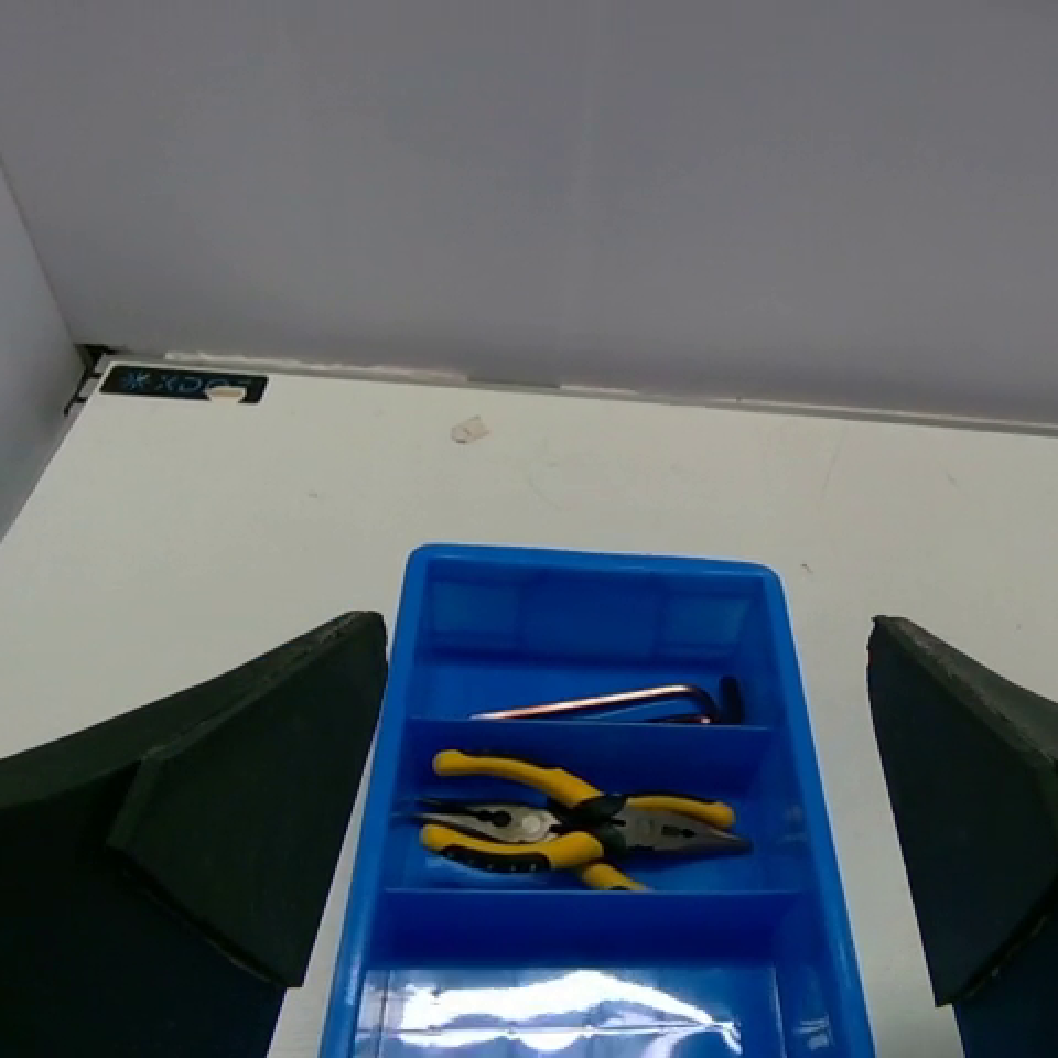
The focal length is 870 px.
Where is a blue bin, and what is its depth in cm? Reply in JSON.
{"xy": [461, 959], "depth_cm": 38.9}
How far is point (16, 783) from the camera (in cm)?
7.5
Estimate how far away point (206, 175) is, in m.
0.576
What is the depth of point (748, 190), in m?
0.611
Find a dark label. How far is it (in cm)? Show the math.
Pixel: (177, 384)
Opposite edges: (107, 378), (263, 389)
Apparent size = sqrt((263 - 107)**2 + (389 - 378)**2) = 156 px
True size ~ 11.0 cm
Depth = focal length * true size / apparent size = 870 * 11.0 / 156 = 61.3 cm
